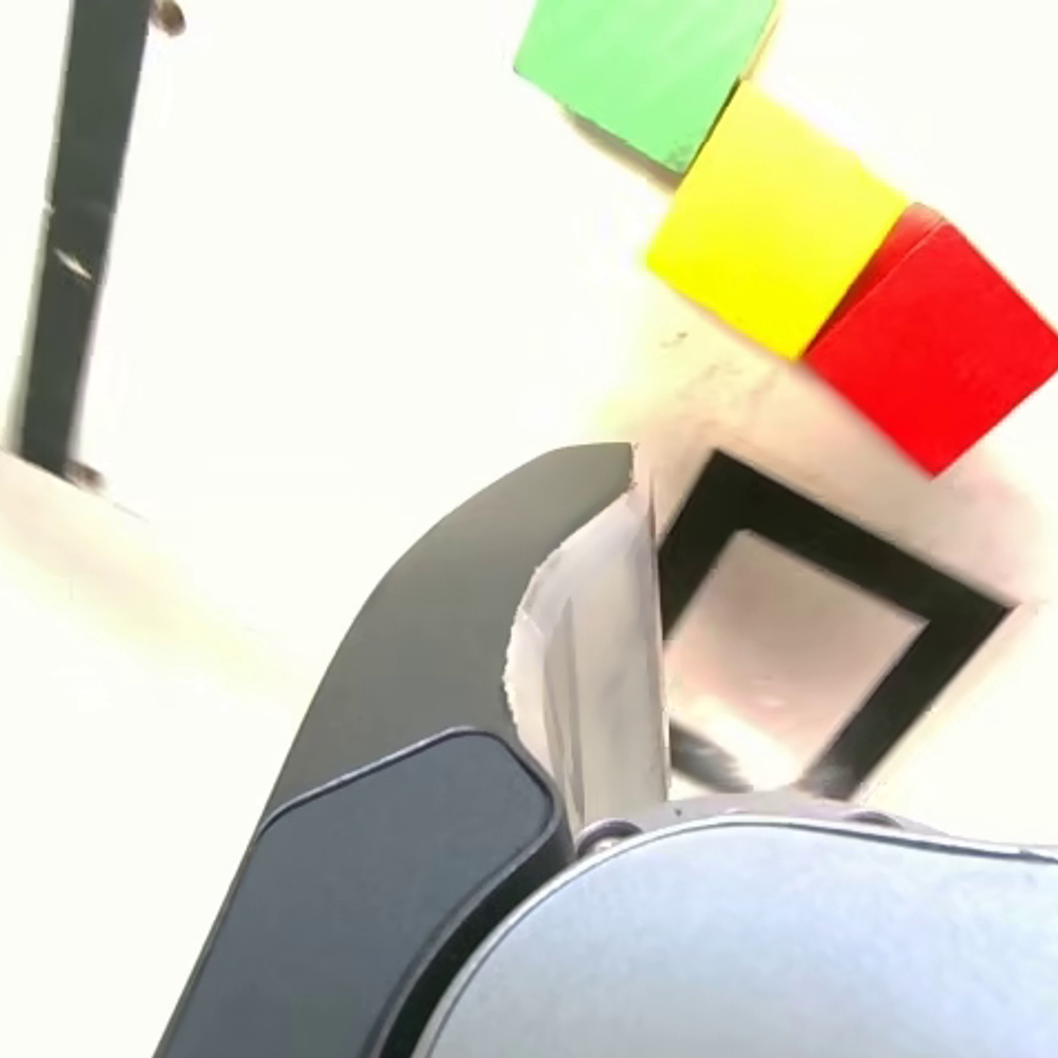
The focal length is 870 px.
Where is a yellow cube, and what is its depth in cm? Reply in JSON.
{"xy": [776, 221], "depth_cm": 17.2}
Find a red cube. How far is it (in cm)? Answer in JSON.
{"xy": [930, 345], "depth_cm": 17.8}
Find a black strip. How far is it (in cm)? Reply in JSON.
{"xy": [101, 67], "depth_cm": 21.4}
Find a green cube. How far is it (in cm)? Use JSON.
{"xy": [643, 67], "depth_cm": 16.5}
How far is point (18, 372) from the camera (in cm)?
25.4
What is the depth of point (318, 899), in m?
0.064
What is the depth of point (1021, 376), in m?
0.178
